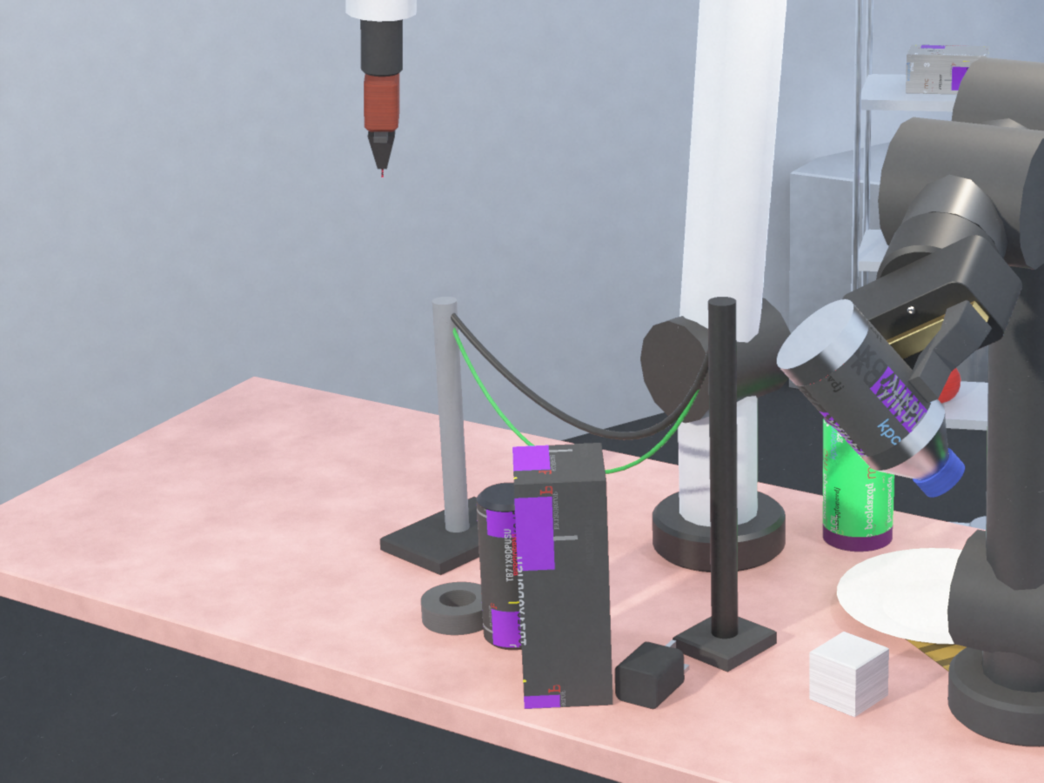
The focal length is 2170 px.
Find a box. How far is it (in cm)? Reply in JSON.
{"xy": [563, 575], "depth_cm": 168.3}
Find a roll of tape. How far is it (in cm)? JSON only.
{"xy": [452, 608], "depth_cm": 185.3}
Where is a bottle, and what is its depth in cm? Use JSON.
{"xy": [870, 397], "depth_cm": 129.8}
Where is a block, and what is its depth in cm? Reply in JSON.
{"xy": [848, 673], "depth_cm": 168.3}
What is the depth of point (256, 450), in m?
2.245
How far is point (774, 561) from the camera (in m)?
1.954
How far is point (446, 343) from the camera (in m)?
1.936
